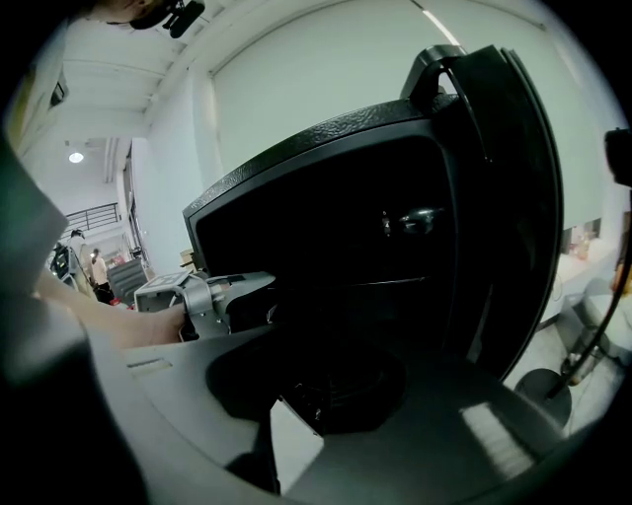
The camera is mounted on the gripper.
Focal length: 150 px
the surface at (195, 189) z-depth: 79.4 cm
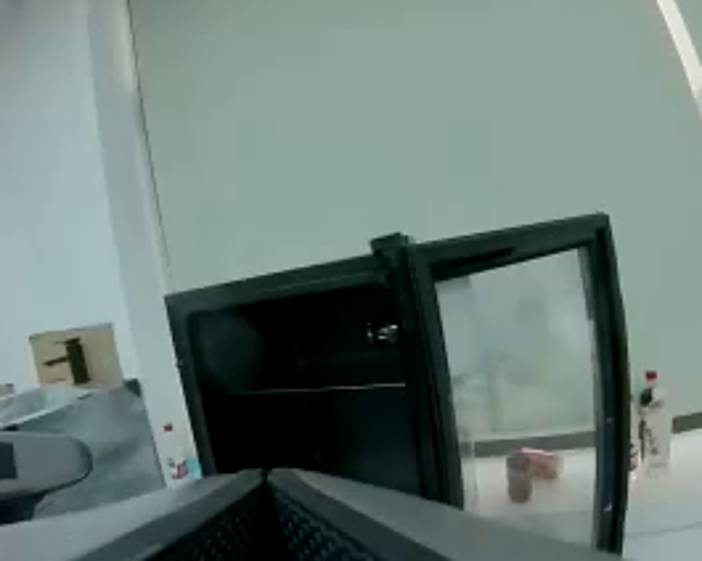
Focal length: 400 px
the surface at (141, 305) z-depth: 119.4 cm
